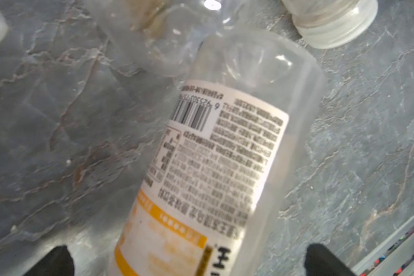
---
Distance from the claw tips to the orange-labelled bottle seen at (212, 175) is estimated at 3.3 centimetres.
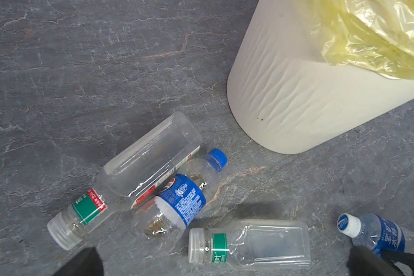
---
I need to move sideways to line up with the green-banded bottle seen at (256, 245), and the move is 5.1 centimetres right.
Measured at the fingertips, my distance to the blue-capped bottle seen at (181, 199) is 23.6 centimetres.
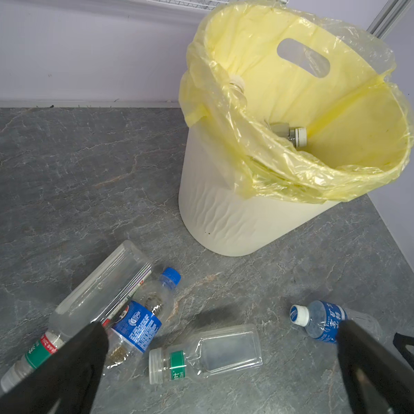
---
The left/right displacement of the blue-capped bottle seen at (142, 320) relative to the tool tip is 10.0 centimetres left.
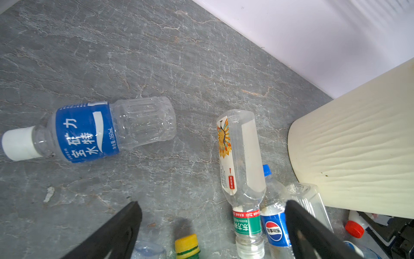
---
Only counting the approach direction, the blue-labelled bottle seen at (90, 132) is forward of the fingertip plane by 7.6 centimetres.
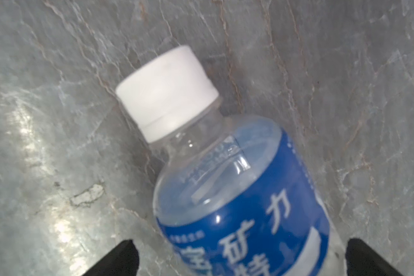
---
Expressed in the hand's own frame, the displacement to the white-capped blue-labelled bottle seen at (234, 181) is 0.0 centimetres right, 4.3 centimetres up and 0.6 centimetres back.
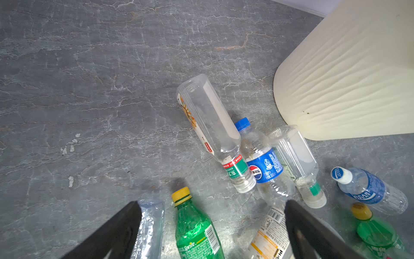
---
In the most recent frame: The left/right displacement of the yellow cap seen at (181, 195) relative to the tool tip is 4.3 centimetres left.
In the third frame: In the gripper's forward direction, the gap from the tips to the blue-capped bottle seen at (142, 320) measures 16.1 centimetres.
